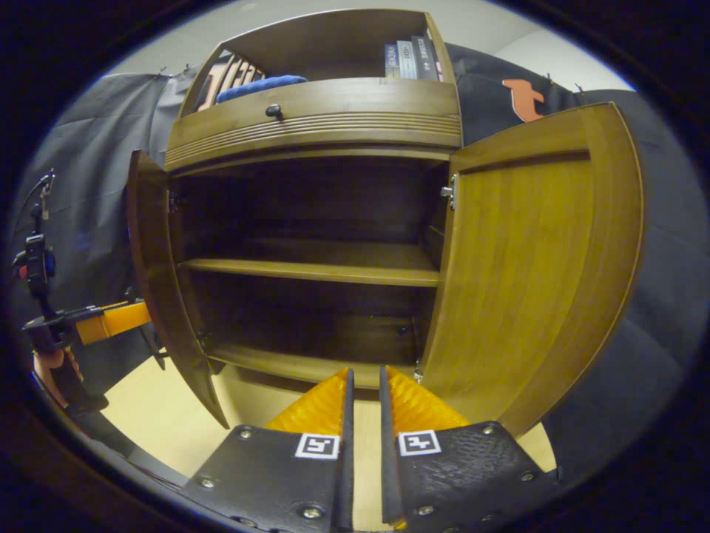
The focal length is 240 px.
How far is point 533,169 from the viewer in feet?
0.325

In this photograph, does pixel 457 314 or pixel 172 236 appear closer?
pixel 457 314

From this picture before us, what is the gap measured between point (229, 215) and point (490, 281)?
0.520 metres

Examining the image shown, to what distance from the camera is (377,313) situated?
2.106 feet

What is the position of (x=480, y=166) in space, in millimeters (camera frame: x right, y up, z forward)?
(111, 102, 173)

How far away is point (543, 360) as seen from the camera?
0.285 feet

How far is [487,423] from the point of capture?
0.059m

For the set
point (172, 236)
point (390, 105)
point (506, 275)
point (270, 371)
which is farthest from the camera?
point (270, 371)

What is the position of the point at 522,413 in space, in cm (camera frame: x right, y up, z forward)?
(10.2, -10.1, 9.0)

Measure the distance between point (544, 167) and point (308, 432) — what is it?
184 millimetres

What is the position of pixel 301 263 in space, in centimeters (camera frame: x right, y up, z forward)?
(-8.1, 0.6, 35.1)

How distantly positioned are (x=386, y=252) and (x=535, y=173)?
0.346 m

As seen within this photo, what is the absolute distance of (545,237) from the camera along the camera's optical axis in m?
0.098

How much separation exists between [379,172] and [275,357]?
506 millimetres

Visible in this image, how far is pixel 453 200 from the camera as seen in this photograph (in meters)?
0.243

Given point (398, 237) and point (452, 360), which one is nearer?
point (452, 360)

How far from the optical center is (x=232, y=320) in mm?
513

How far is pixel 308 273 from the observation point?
0.309 meters

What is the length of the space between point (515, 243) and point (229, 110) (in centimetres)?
39.2

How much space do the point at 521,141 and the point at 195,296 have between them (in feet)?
1.693

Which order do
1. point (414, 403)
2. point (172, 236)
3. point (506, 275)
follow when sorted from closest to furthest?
1. point (414, 403)
2. point (506, 275)
3. point (172, 236)

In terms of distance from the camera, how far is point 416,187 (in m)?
0.499
